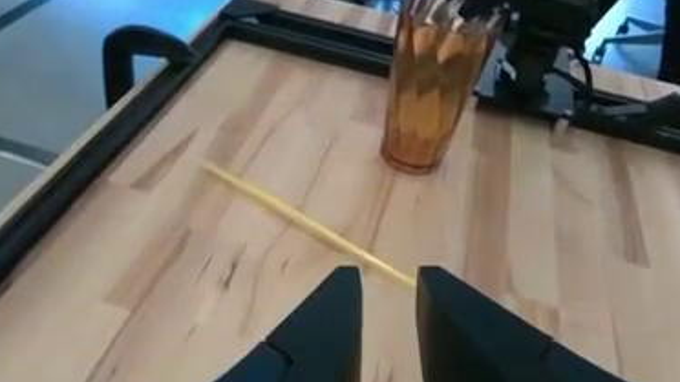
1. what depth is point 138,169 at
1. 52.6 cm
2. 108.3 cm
1
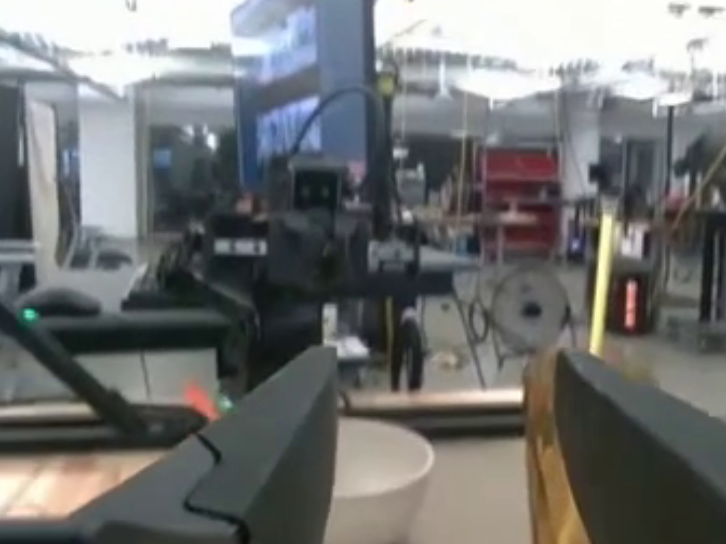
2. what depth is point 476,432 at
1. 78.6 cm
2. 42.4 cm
1
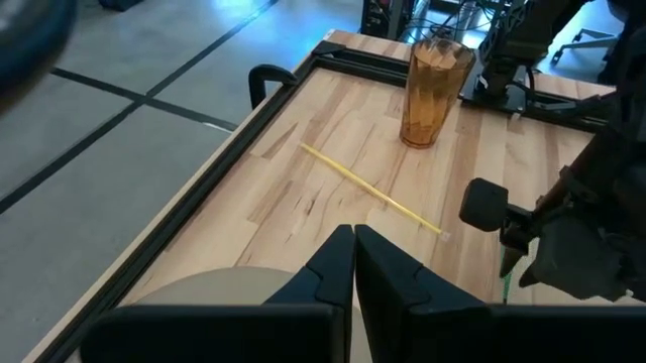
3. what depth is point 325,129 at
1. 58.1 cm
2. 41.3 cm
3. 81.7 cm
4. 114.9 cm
1
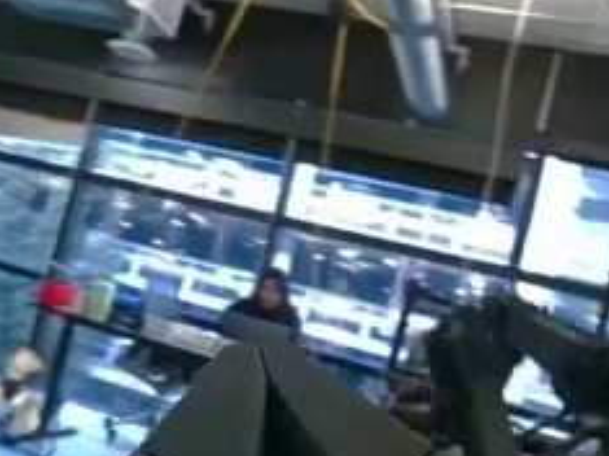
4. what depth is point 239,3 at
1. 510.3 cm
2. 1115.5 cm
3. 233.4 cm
1
